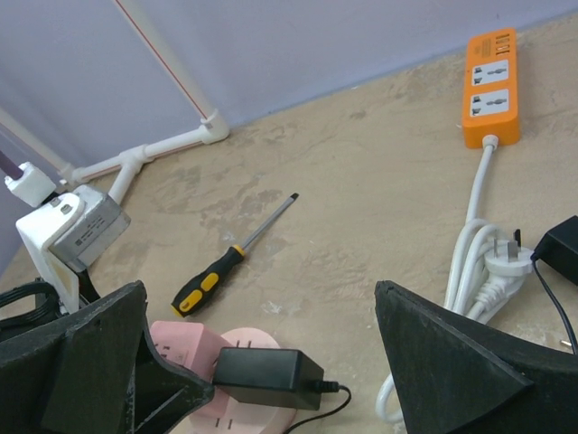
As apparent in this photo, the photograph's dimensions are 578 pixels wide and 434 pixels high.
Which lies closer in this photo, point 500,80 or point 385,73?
point 500,80

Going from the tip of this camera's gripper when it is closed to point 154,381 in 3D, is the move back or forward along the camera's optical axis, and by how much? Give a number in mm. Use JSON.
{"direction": "forward", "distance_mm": 89}

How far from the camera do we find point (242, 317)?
16.08 inches

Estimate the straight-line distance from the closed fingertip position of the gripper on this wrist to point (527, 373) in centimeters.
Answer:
9.6

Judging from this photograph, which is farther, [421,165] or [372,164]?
[372,164]

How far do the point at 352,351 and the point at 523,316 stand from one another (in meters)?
0.132

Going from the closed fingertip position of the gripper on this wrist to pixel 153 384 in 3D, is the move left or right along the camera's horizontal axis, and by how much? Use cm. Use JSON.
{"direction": "left", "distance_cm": 7.4}

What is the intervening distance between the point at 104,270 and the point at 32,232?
1.318ft

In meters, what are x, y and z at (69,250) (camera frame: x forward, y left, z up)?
(0.199, 0.116, -0.018)

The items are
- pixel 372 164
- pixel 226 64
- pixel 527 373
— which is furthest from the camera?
pixel 226 64

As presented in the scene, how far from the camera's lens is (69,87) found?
684mm

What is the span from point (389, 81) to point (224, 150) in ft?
0.880

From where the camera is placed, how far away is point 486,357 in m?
0.078

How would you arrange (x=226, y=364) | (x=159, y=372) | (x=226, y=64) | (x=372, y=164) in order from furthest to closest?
(x=226, y=64) > (x=372, y=164) > (x=226, y=364) > (x=159, y=372)

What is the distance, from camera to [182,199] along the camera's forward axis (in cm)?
59.6

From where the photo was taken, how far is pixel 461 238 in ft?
1.023

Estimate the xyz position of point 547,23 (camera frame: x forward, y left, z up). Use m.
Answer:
(0.484, -0.307, 0.229)

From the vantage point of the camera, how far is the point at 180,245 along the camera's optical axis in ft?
1.732

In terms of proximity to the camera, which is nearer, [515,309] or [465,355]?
[465,355]

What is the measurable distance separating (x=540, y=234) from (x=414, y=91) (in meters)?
0.257

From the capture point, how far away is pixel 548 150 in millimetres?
376

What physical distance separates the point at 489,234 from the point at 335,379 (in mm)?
169

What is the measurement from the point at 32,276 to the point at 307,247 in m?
0.531

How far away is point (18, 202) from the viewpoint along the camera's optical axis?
0.797 meters

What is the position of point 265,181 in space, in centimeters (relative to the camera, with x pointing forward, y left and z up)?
(53.5, 3.4, 4.8)

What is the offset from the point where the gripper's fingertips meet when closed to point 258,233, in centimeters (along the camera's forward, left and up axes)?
(32.3, 2.6, 0.8)

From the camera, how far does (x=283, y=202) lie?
1.614ft
